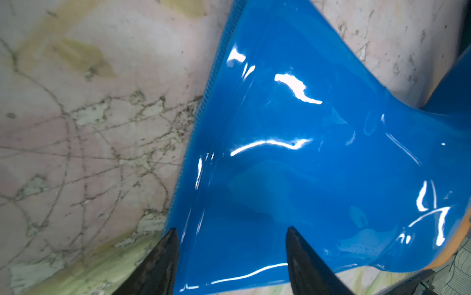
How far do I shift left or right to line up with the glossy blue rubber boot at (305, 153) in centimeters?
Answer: 5.2 cm to the right
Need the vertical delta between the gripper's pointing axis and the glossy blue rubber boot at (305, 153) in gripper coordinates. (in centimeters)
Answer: 2.9 cm up
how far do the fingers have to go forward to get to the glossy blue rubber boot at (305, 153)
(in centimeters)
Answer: Around 4.0 cm
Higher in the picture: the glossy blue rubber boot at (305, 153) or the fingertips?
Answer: The glossy blue rubber boot at (305, 153)
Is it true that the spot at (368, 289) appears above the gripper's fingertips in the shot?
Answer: No
